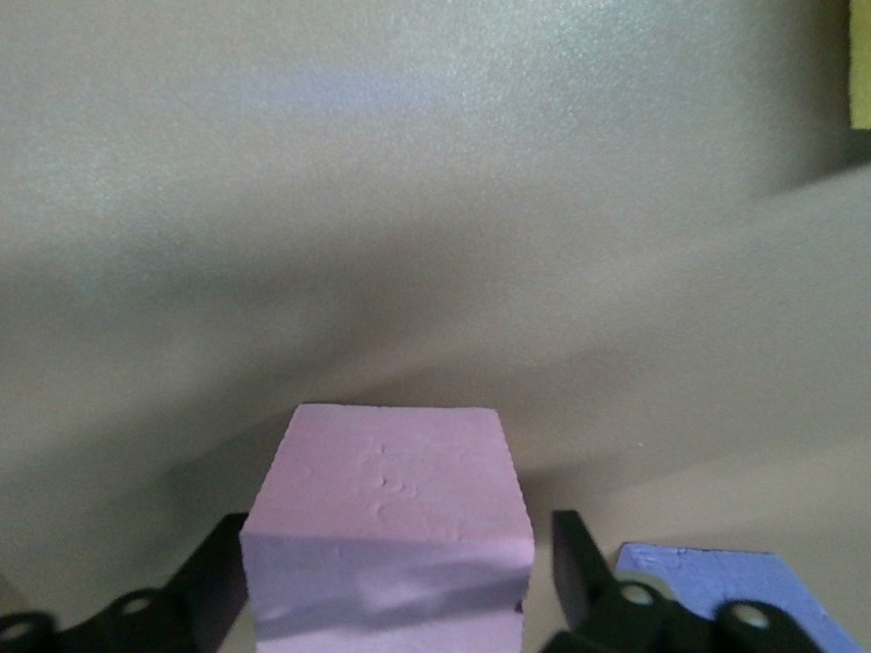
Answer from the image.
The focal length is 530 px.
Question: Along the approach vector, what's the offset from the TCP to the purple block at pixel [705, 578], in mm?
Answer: 8 mm from the fingertips.

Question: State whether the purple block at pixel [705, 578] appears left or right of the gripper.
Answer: Hmm, right.

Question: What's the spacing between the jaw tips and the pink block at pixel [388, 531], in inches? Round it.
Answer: The gap is 2 in.

